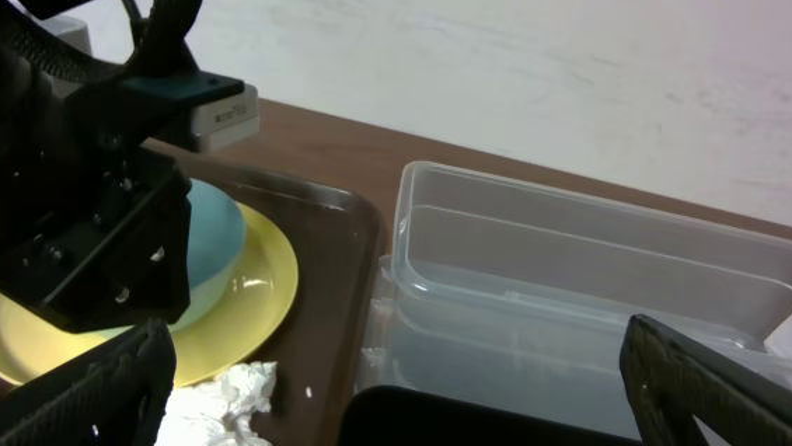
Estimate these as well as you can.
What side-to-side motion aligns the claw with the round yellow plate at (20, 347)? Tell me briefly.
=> About 0.200 m left, I think.
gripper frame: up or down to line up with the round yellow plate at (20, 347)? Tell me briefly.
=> Move down.
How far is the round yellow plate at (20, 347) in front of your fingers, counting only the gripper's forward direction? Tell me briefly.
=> About 0.114 m.
